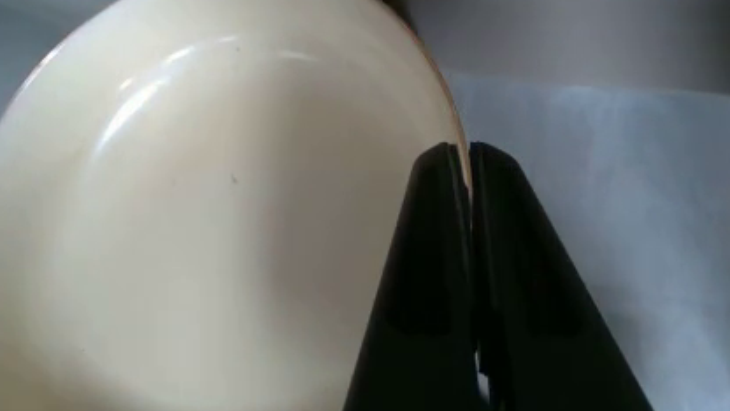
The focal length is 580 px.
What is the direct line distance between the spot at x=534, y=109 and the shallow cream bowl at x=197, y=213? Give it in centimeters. Around 64.6 centimeters.
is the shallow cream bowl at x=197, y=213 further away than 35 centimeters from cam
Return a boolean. False
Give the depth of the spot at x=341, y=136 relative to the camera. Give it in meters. Roughly 0.161 meters.
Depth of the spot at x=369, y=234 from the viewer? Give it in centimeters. Approximately 15.7 centimeters.
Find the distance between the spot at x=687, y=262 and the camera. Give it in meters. Approximately 0.669 meters.
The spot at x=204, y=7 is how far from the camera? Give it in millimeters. Depth: 167 millimeters.
